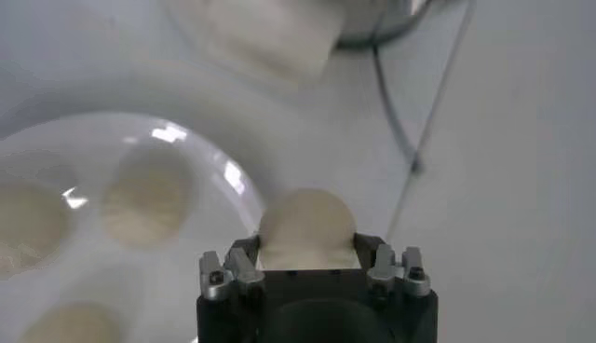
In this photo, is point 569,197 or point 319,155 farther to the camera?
point 569,197

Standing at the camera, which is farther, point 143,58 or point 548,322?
point 548,322

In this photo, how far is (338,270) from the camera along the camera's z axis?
0.545 feet

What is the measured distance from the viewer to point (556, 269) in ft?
2.058

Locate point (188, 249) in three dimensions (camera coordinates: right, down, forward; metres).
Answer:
(-0.127, 0.082, 0.348)

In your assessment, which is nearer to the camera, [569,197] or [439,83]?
[439,83]

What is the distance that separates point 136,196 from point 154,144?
59 millimetres

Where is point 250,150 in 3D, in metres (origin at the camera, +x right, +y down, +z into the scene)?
(-0.062, -0.033, 0.381)

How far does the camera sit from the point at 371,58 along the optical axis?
0.450m

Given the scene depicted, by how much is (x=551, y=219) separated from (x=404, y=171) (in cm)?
39.2

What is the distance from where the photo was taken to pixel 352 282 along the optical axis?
0.517 feet

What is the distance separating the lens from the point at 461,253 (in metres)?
0.521

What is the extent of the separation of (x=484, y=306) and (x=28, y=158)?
2.248 ft

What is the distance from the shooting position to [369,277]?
15.6cm

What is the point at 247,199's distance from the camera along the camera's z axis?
0.358 m

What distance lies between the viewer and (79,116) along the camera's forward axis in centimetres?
28.8

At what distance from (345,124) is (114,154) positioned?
0.939ft
